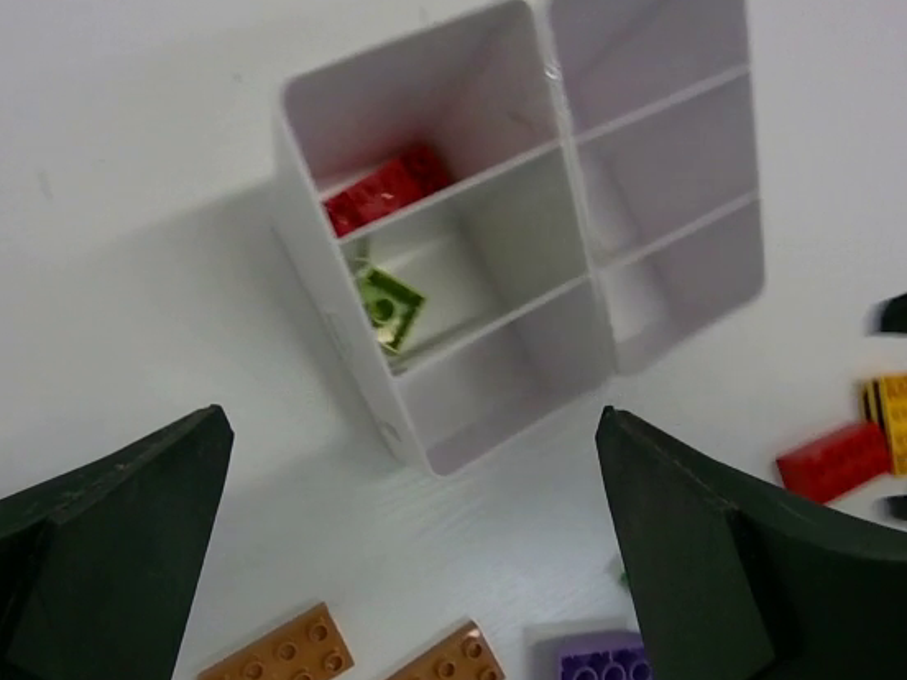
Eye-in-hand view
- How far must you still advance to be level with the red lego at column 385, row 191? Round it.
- 17 cm
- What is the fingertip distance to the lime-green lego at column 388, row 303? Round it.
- 16 cm
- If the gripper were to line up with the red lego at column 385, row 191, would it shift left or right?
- Left
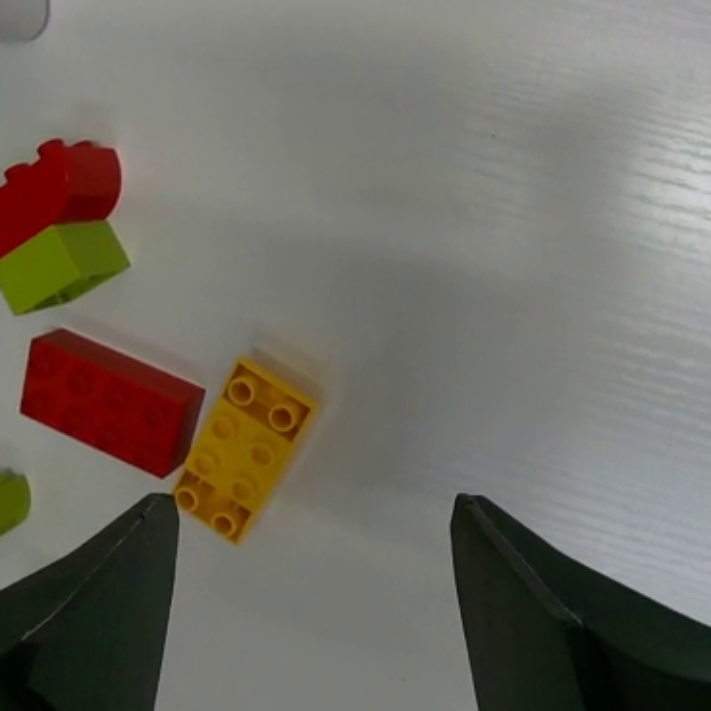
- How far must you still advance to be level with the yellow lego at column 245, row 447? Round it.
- 8 cm
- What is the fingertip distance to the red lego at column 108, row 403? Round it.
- 14 cm
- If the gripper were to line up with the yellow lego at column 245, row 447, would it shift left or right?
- Left
